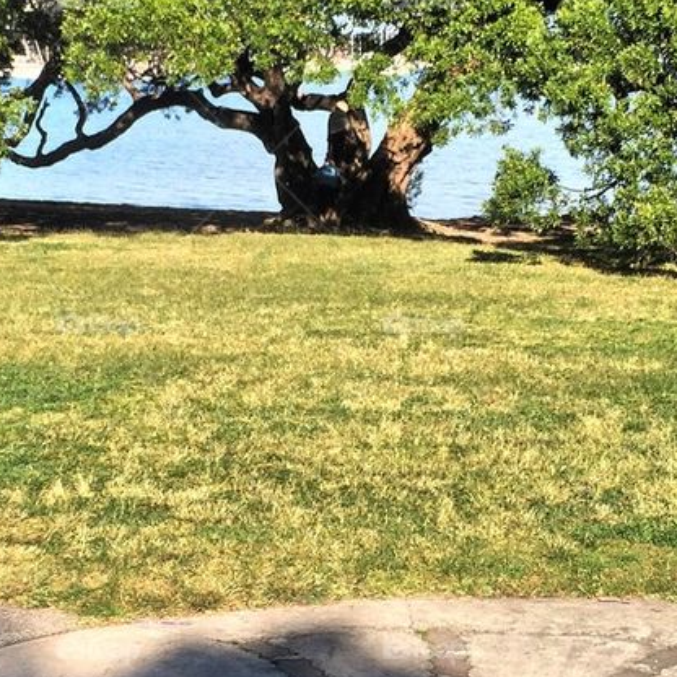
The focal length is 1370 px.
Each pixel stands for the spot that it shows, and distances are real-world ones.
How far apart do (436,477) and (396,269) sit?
36.8 ft

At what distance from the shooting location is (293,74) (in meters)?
21.7

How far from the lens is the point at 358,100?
69.1ft

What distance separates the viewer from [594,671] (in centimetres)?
567

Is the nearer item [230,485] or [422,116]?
[230,485]

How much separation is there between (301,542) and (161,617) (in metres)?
1.17

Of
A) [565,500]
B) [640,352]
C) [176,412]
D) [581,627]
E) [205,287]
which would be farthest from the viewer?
[205,287]

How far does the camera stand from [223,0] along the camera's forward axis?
68.3 feet

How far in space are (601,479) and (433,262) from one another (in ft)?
40.2

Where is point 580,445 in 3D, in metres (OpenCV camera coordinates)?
(1.67, 0.74, 9.42)

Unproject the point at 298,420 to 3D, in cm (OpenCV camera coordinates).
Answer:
(-29, 61, 1018)

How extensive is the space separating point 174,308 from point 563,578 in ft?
31.3

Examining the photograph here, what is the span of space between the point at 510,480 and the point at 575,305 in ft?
26.2

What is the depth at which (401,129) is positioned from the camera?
25.9 m

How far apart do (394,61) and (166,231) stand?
589 cm

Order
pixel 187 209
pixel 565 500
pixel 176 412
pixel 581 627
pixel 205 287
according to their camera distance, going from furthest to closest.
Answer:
pixel 187 209, pixel 205 287, pixel 176 412, pixel 565 500, pixel 581 627

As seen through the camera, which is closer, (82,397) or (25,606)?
(25,606)

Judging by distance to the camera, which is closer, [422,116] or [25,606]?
[25,606]

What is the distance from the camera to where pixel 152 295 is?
55.6 feet

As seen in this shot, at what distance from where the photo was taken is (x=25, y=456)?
928cm

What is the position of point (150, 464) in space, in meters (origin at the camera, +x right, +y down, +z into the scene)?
(-1.22, 0.82, 9.00)

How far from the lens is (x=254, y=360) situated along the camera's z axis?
1262 cm

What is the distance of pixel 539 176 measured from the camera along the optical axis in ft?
62.9
